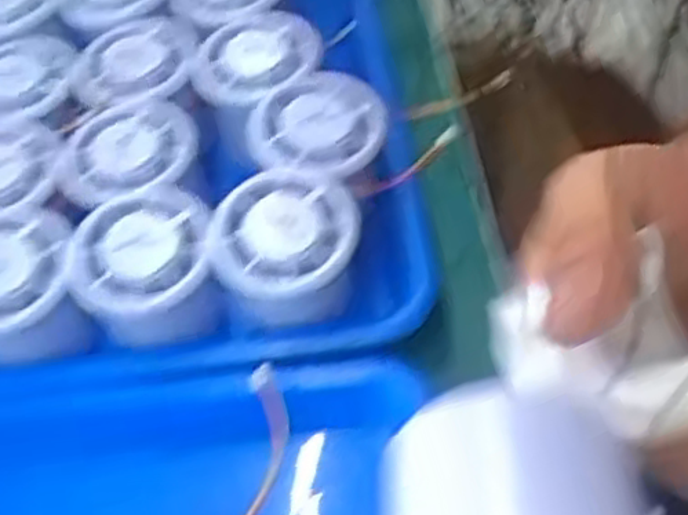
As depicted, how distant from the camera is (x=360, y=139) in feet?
1.283

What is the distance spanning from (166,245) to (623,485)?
8.75 inches

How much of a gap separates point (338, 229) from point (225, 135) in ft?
0.291

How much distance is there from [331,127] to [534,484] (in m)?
0.240

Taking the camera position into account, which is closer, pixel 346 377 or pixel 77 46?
pixel 346 377

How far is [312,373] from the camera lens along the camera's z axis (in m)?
0.362

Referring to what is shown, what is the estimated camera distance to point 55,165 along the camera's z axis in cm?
39.5

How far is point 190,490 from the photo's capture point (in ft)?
1.229

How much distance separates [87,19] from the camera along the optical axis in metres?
0.446

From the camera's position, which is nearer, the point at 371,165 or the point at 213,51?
the point at 371,165

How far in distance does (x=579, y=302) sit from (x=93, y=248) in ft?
0.728

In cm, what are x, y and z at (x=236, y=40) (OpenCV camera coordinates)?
(-5.0, -10.1, 42.6)

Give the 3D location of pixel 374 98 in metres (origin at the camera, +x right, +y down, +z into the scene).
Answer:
(0.014, -0.071, 0.408)

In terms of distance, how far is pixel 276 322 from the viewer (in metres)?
0.373

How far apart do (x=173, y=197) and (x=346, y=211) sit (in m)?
0.073

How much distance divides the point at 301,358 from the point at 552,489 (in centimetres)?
19.8

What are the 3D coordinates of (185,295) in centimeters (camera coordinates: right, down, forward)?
(-6.2, 1.5, 35.7)

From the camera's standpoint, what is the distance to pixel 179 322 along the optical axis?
36.4 cm

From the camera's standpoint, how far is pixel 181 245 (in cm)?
36.2

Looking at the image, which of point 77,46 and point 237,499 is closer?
point 237,499

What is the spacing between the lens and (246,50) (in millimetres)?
420
